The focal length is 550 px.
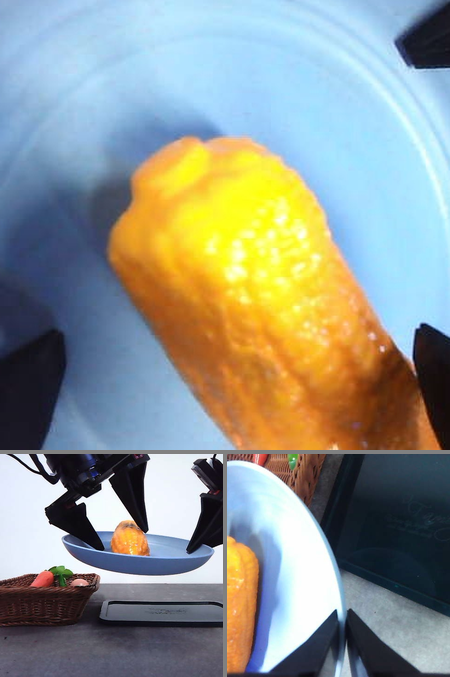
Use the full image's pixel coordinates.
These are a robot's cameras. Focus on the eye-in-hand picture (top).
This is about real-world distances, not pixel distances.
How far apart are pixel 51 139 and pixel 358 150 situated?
10.2 centimetres

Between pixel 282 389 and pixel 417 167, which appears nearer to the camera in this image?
pixel 282 389

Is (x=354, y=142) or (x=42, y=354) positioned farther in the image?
(x=354, y=142)

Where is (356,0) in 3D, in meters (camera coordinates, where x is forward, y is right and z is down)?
(0.170, 0.041, -0.070)

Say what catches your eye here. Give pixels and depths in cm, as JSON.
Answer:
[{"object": "corn", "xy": [257, 306], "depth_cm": 10.8}]

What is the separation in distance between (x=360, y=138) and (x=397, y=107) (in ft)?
0.056

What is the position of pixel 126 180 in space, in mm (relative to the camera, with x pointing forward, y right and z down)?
(159, -28, -13)

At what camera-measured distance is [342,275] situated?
0.387 feet

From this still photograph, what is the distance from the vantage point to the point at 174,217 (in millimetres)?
109

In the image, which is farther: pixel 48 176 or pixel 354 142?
pixel 354 142

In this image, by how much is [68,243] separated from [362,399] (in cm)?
8.8

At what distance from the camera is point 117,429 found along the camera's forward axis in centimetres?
16.0

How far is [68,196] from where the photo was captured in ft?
0.506

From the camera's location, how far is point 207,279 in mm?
108

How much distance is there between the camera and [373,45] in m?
0.180

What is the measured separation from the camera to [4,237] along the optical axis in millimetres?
146

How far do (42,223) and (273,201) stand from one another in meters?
0.072

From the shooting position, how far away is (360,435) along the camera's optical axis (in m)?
0.116
